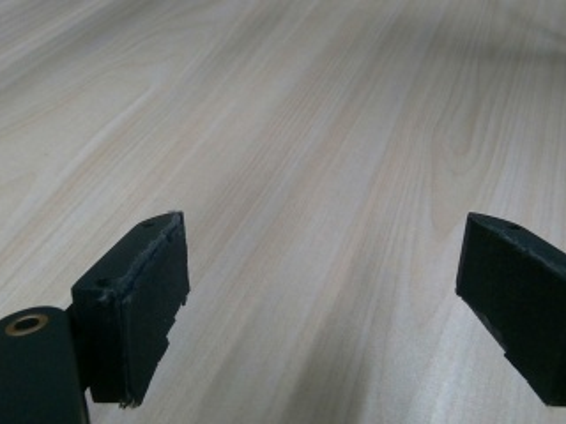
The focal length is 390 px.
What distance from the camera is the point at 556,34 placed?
26.3 centimetres

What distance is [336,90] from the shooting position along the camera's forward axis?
0.212m

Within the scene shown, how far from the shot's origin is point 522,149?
0.197 meters

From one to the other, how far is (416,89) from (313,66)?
60 mm

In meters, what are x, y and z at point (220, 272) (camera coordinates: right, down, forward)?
(-0.024, 0.023, 0.147)

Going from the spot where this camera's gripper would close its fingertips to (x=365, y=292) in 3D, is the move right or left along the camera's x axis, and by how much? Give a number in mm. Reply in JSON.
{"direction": "right", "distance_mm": 20}

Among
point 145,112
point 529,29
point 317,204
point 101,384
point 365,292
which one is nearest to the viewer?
point 101,384

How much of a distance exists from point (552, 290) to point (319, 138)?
136 millimetres

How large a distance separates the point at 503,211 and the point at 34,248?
19.8 centimetres

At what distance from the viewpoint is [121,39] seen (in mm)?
223

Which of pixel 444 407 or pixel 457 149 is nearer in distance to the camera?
pixel 444 407

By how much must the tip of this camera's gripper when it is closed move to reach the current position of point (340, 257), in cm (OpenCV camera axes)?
(1.1, 1.1, 4.1)

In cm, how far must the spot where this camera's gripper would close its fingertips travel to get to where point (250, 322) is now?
4.7

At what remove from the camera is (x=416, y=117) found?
20.4 cm

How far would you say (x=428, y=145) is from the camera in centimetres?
19.3

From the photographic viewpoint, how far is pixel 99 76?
204 millimetres

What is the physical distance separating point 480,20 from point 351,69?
0.395 ft

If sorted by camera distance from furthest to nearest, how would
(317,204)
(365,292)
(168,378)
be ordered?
(317,204) → (365,292) → (168,378)

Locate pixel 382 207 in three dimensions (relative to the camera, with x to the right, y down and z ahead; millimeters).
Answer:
(44, -2, 170)

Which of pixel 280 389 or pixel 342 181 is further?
pixel 342 181

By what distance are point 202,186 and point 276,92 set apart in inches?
2.86

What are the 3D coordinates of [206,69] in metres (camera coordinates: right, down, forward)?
(-0.043, -0.079, 0.213)

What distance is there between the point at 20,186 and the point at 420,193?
17.4 cm

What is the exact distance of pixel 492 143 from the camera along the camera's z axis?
19.8 centimetres

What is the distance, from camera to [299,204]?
16.8 cm

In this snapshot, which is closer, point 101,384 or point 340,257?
point 101,384

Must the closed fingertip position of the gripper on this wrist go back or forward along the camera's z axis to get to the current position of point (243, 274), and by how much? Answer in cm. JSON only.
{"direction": "forward", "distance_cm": 3.4}
